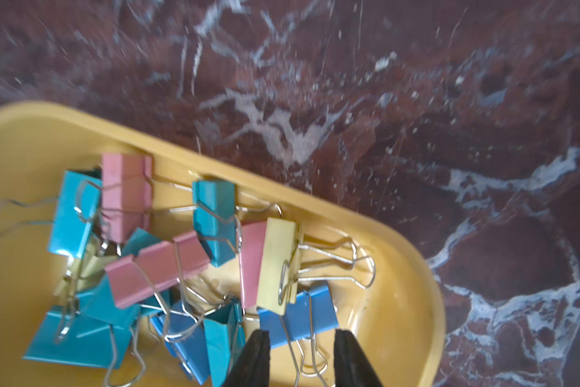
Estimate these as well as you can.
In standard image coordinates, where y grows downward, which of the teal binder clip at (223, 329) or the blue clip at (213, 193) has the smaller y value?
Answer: The blue clip
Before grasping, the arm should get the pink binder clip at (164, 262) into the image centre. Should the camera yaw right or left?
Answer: Left
